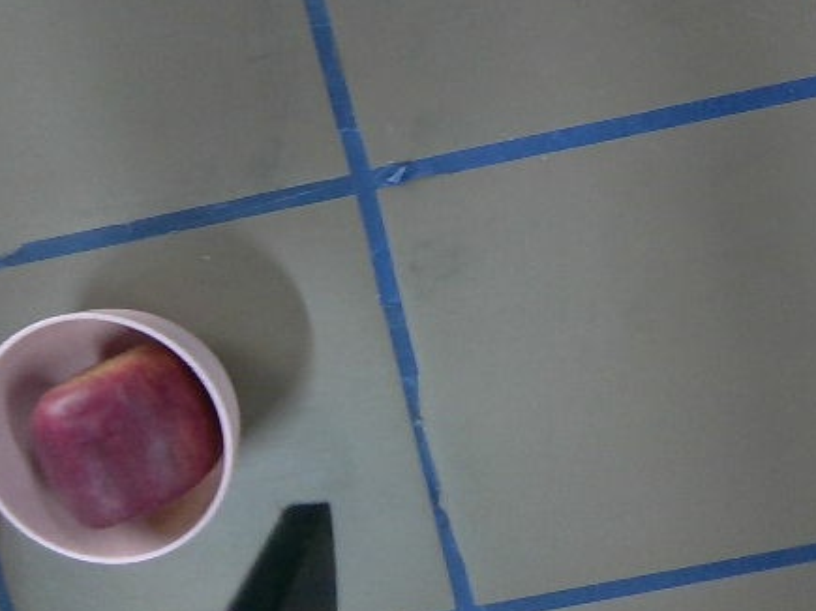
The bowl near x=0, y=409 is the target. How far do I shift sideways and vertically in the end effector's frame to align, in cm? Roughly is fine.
26 cm left, 6 cm down
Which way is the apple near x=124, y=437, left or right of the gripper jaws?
left
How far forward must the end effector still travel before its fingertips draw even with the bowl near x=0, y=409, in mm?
236 mm
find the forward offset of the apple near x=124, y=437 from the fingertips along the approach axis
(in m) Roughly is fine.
0.21 m
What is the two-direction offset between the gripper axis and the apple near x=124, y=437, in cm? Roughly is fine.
19 cm left, 6 cm down
